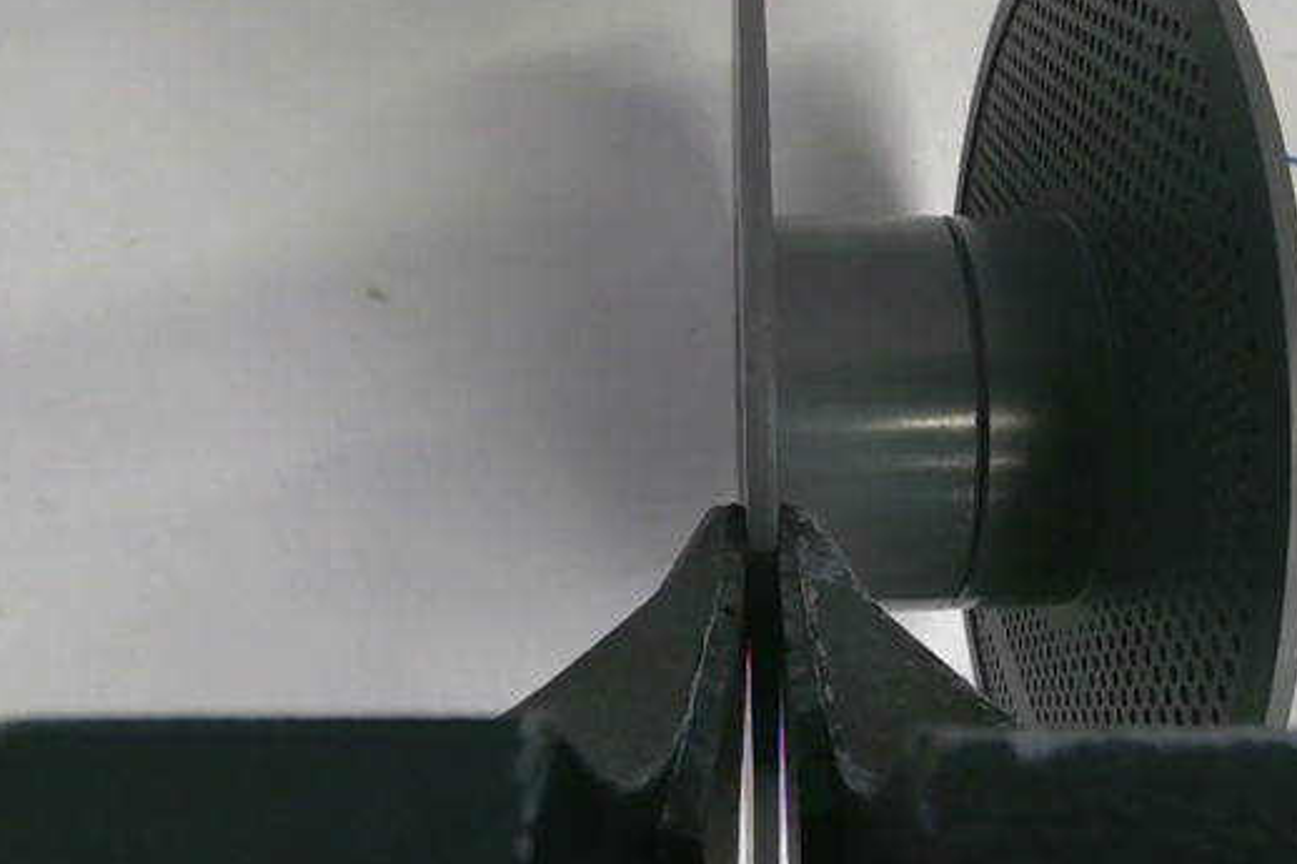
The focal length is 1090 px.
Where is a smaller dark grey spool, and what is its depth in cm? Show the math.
Location: (937, 336)
Opposite edges: (943, 219), (943, 604)
Apparent size = 604 - 219 = 385 px
True size ≈ 6.9 cm
Depth = focal length × true size / apparent size = 1090 × 6.9 / 385 = 19.5 cm
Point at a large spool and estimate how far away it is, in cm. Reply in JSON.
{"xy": [1032, 401], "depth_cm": 18.2}
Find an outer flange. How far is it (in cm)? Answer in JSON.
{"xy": [1120, 106], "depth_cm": 17.8}
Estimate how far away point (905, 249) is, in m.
0.19
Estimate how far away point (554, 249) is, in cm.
31.0
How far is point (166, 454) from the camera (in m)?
0.29
